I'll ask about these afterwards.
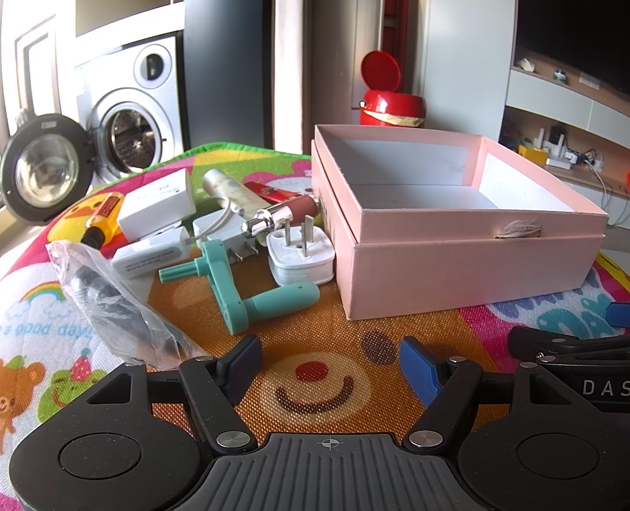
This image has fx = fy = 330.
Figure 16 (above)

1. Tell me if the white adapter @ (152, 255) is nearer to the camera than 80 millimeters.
No
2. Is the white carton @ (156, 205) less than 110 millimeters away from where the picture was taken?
No
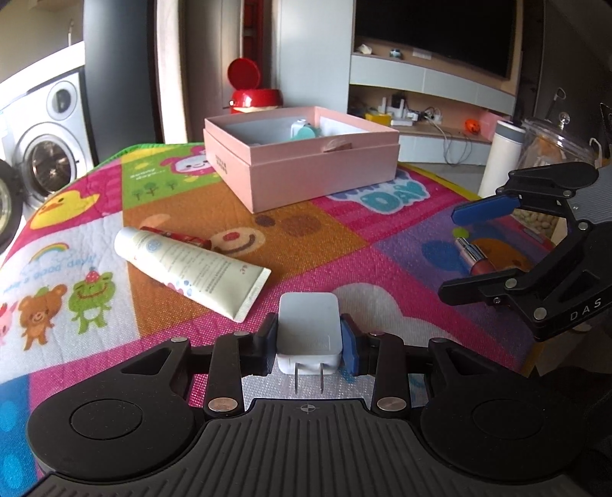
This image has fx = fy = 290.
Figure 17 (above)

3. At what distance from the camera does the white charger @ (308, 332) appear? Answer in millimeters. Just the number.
135
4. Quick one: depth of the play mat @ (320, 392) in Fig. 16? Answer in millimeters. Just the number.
142
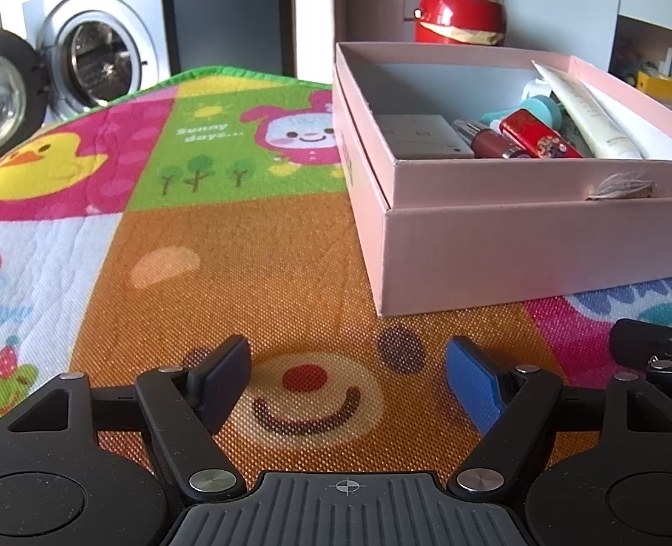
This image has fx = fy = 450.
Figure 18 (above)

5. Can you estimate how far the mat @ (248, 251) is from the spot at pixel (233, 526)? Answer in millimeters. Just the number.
170
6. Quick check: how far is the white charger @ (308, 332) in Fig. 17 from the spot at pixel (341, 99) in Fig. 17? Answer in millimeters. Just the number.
1760
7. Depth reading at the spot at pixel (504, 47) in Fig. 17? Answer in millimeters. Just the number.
1567
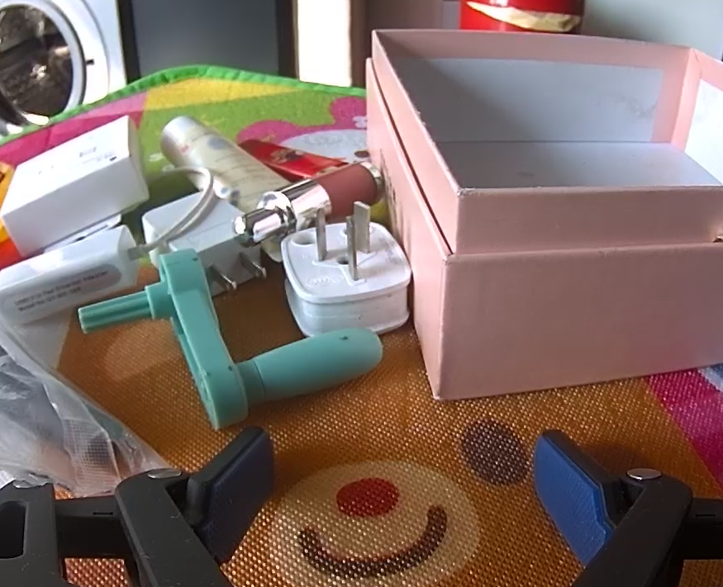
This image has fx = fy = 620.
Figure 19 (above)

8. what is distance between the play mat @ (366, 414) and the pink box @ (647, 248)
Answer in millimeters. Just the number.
92
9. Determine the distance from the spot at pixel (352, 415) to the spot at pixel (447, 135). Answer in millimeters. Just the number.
196
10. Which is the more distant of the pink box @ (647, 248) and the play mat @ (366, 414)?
play mat
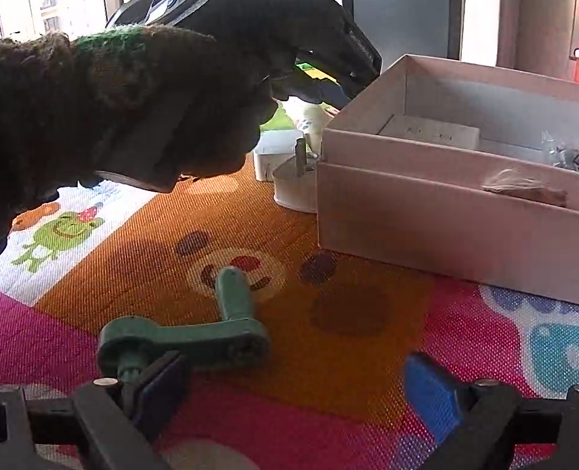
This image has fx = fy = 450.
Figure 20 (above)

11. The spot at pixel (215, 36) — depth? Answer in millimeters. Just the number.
219
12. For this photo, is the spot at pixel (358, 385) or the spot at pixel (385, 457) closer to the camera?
spot at pixel (385, 457)
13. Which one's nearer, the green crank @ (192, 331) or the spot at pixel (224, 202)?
green crank @ (192, 331)
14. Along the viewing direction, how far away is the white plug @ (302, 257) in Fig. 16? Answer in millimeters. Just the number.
194
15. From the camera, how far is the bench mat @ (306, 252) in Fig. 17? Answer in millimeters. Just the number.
229
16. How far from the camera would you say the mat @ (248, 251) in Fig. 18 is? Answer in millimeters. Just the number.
216
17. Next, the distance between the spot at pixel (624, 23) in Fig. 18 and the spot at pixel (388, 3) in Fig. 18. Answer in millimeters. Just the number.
1049
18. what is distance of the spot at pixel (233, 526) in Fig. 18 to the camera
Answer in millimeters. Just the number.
54
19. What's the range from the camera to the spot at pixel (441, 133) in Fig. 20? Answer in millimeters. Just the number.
304
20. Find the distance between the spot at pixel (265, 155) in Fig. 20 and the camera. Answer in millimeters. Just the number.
301
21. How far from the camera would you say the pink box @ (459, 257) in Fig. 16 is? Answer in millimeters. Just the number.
158
